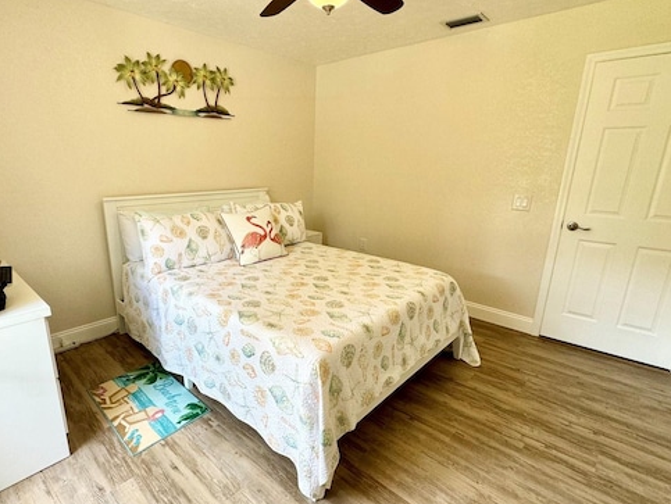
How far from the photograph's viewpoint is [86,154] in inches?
90.5

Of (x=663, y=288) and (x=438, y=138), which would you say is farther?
(x=438, y=138)

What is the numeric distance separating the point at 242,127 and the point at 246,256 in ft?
4.76

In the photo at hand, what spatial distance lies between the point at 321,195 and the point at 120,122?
224 cm

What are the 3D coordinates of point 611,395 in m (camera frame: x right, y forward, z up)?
(1.66, 2.39, -0.88)

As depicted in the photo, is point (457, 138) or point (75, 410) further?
point (457, 138)

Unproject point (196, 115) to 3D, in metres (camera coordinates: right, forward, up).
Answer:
(-1.17, 2.87, 1.13)

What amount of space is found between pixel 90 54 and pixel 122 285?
1601mm

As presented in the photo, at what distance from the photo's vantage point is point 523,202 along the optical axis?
2984 millimetres

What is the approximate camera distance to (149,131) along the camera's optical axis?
8.55 ft

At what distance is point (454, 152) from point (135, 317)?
2872mm

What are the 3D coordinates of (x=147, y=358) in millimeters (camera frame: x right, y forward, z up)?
(-1338, 2366, -756)

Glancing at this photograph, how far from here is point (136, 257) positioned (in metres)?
2.42

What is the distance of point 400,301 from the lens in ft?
6.51

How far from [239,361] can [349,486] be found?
0.73m

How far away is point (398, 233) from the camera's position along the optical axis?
3652 mm

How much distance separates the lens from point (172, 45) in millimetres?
2617

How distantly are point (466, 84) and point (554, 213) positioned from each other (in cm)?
122

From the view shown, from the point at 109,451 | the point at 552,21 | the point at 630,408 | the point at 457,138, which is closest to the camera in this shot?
the point at 109,451

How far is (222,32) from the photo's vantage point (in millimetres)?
2797

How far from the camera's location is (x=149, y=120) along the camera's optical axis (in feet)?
8.50

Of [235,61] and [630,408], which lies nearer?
[630,408]

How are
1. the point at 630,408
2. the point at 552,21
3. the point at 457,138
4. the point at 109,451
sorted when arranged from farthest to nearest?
the point at 457,138, the point at 552,21, the point at 630,408, the point at 109,451
